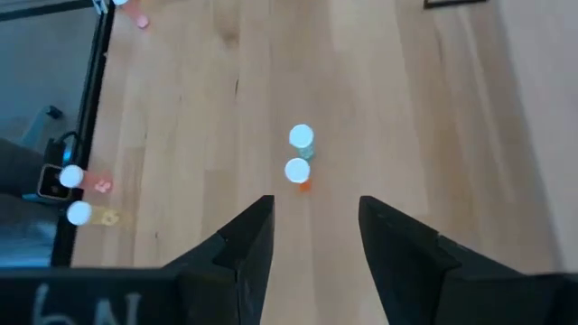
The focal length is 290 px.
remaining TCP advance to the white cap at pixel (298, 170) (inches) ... 8
